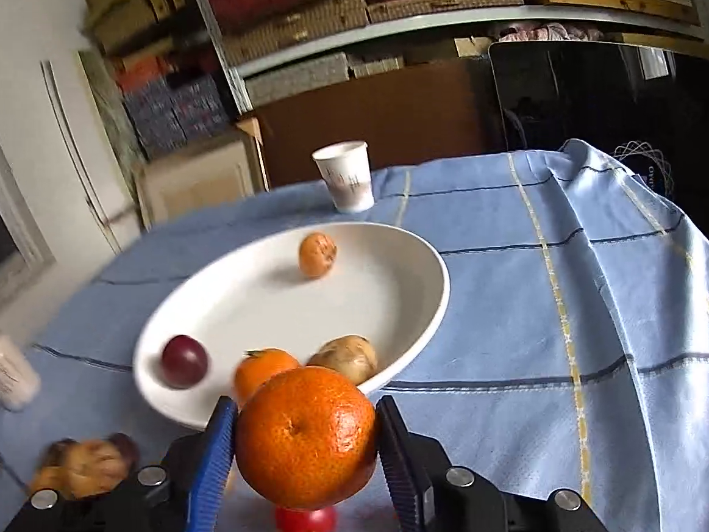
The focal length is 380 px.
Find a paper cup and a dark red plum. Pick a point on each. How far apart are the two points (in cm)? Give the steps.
Paper cup: at (347, 176), depth ≈ 45.8 cm
Dark red plum: at (184, 362), depth ≈ 26.3 cm
Gap in the image plane ≈ 25.2 cm
Depth gap = 45.8 - 26.3 = 19.5 cm
Distance = √(gap in the image plane² + depth gap²) = √(25.2² + 19.5²) = 31.9 cm
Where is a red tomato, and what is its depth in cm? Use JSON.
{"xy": [306, 523], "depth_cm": 15.4}
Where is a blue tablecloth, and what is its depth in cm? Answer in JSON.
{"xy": [580, 322], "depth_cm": 21.4}
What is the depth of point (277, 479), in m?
0.099
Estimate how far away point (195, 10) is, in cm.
116.5
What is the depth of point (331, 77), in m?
1.155
